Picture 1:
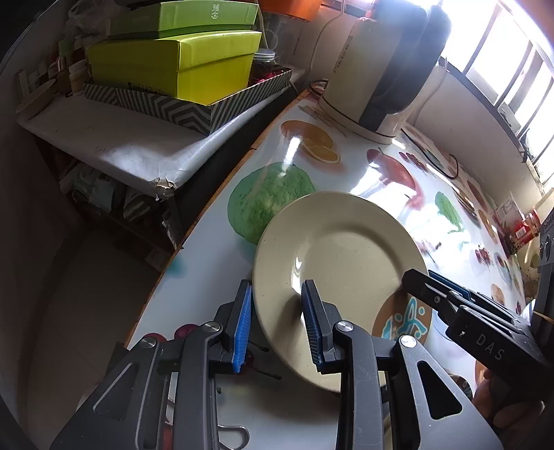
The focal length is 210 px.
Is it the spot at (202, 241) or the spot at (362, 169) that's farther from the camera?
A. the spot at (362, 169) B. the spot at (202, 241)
A
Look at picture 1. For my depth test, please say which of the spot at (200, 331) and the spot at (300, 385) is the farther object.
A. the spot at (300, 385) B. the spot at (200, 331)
A
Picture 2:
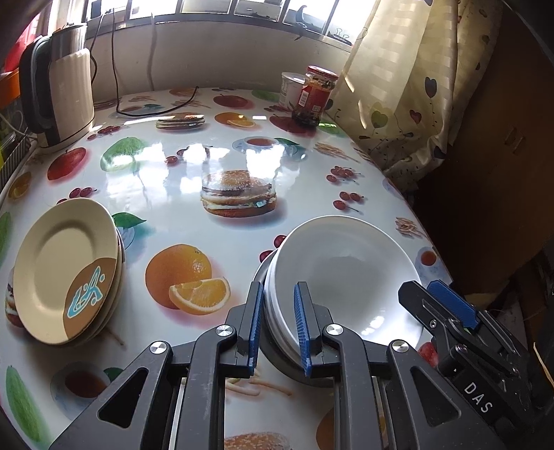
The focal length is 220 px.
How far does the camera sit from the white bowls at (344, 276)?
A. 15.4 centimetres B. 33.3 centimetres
A
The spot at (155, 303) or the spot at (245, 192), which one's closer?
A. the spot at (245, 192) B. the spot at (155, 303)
B
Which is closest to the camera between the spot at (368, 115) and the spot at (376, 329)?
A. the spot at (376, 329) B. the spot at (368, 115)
A
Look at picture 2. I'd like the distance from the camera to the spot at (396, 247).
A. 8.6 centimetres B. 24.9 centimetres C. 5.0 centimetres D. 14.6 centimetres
D
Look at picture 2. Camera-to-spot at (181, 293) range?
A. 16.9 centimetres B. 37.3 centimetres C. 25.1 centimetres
A
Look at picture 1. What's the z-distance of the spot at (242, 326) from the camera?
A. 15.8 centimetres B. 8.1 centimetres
B
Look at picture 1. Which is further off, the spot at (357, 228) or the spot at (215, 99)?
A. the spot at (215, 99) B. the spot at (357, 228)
A
